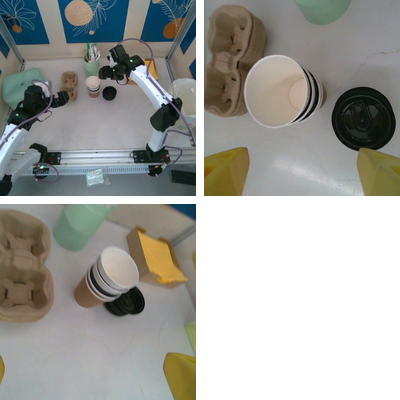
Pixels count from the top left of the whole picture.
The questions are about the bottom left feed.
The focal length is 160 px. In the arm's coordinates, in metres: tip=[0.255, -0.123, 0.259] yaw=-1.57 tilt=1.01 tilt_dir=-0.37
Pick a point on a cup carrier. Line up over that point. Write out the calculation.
Cup carrier: pixel (19, 265)
Where the gripper would land: (15, 375)
Gap right in the picture ~ -0.035 m (as if seen from straight overhead; perspective puts the point's pixel right of the landing spot)
Gap up in the picture ~ 0.170 m
Picture right, in the arm's axes = (cos(yaw), sin(yaw)) = (cos(-1.57), sin(-1.57)) = (0.001, -1.000)
Picture up, in the arm's axes = (-sin(yaw), cos(yaw)) = (1.000, 0.001)
Move = gap right * picture right + gap up * picture up = -0.035 * (0.001, -1.000) + 0.170 * (1.000, 0.001) = (0.170, 0.035) m
New position = tip + move = (0.255, -0.123) + (0.170, 0.035) = (0.425, -0.088) m
Distance to move = sqrt(0.170**2 + 0.035**2) = 0.174 m
Lined up before the move (within 0.02 m)? 0.174 >= 0.02, so no
